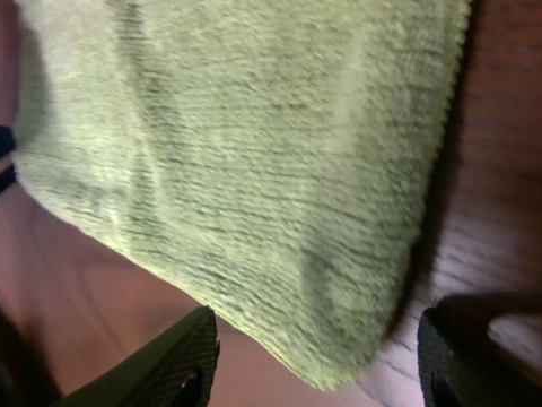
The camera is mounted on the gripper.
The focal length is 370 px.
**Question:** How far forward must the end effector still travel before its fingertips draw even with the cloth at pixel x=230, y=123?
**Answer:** 2.1 in

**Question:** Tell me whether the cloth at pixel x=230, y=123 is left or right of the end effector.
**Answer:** Left

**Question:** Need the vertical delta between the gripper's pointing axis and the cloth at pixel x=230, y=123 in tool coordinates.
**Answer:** Up: 1.7 in

